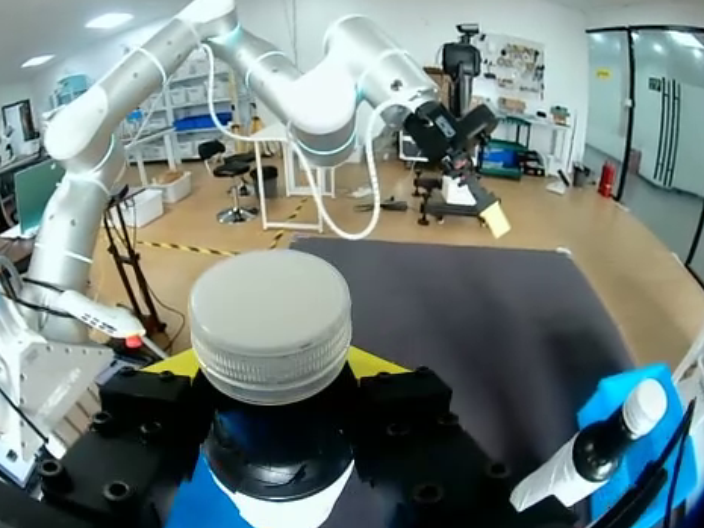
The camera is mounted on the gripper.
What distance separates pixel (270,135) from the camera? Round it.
Approx. 2.09 metres.
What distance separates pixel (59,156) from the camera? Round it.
Approx. 0.34 metres.
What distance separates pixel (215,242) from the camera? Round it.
Approx. 2.17 metres.
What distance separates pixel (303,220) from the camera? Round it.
Approx. 2.53 metres.
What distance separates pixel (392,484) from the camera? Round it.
Approx. 0.06 metres.
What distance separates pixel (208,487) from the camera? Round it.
Approx. 0.25 metres.
